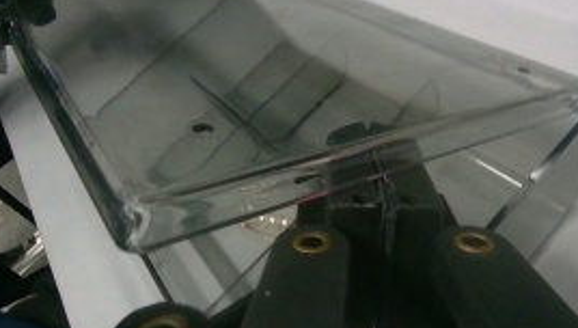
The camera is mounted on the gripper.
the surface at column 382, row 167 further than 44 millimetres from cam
yes
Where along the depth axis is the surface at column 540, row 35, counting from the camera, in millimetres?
195 millimetres or so.
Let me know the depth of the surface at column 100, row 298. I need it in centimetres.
About 22.9 centimetres.
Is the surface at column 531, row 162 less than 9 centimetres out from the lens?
no
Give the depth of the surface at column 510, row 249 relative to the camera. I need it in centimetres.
It's about 6.8 centimetres away.
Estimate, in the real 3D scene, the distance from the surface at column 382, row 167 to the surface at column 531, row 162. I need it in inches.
Approximately 4.1 inches.
